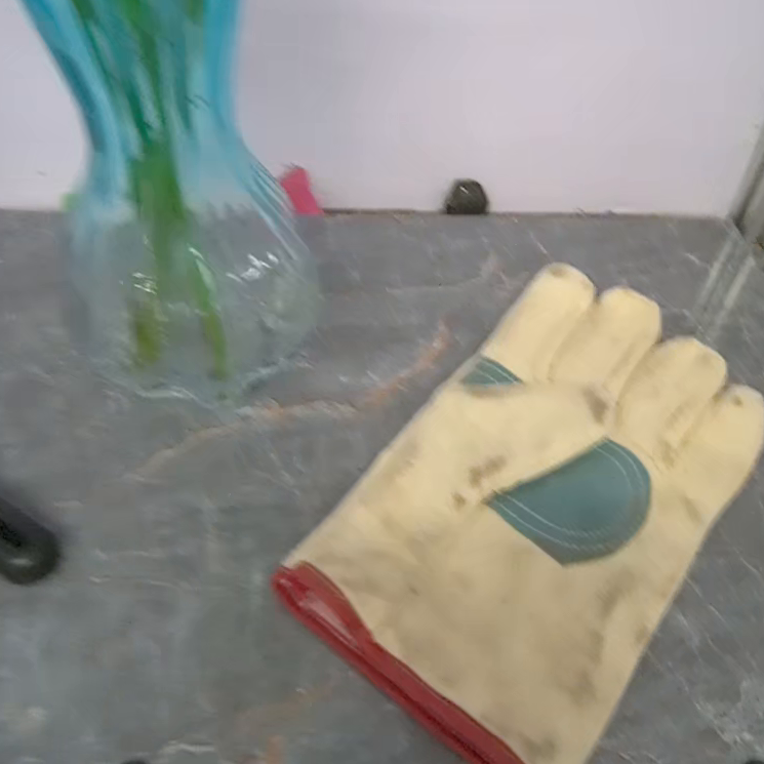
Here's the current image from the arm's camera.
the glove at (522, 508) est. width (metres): 0.129
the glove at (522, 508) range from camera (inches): 11.2
